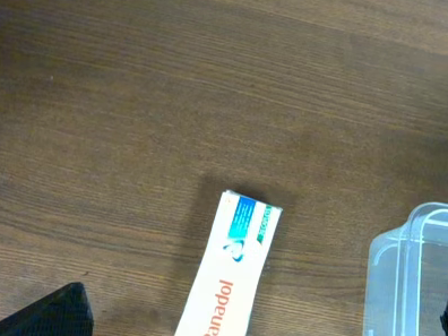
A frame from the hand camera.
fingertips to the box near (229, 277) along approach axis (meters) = 0.146
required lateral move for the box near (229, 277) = left
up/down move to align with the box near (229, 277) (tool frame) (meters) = down 0.125
